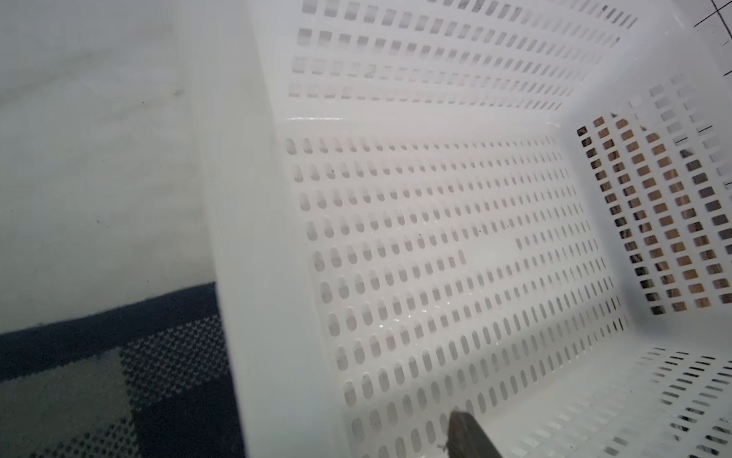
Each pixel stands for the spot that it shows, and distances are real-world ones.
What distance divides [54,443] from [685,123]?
360 millimetres

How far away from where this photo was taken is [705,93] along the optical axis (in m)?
0.22

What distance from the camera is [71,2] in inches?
6.09

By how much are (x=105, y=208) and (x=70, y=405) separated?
72 mm

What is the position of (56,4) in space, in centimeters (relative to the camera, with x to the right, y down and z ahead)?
(-14.5, -9.8, 15.1)

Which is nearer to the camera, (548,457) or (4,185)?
(4,185)

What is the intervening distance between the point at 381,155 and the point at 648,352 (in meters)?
0.23

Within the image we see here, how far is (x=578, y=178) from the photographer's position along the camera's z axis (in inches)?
11.07

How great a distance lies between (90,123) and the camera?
0.469ft

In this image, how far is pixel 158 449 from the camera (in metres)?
0.11

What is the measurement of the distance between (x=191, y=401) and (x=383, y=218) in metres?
0.12

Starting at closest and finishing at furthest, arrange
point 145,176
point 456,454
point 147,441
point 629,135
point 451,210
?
1. point 456,454
2. point 147,441
3. point 145,176
4. point 451,210
5. point 629,135

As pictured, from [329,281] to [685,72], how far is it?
10.54 inches

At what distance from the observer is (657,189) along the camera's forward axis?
0.25 m

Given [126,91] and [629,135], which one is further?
[629,135]

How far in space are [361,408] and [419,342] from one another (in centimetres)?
4.3

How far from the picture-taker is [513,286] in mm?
214

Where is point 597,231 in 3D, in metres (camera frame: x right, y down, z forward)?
(0.187, 0.002, 0.276)

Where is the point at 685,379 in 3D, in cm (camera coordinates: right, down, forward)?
(19.0, 8.4, 20.2)

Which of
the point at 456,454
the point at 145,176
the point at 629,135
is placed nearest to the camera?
the point at 456,454

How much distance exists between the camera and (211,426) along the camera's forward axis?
12.1 centimetres

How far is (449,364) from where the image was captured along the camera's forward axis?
0.575 feet

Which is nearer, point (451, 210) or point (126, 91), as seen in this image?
point (126, 91)
